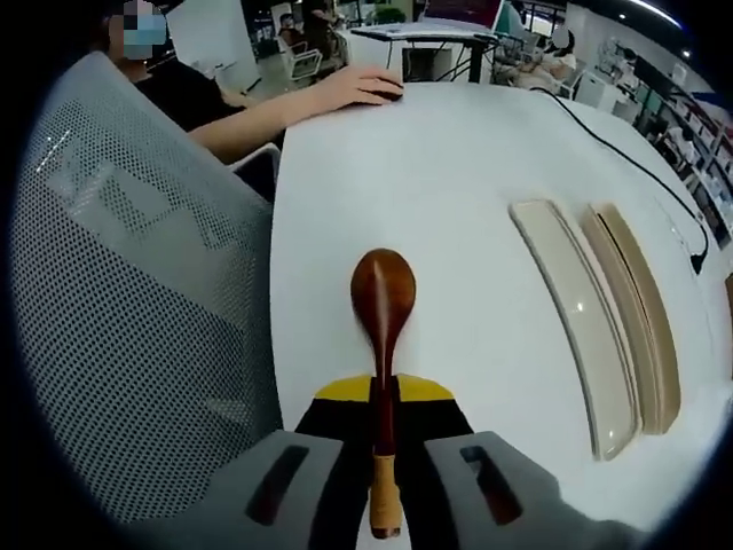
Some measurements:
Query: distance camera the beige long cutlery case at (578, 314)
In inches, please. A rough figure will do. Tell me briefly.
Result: 5 in.
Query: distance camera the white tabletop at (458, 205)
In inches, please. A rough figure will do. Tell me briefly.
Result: 8 in.
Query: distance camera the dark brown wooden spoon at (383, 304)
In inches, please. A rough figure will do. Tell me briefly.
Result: 5 in.
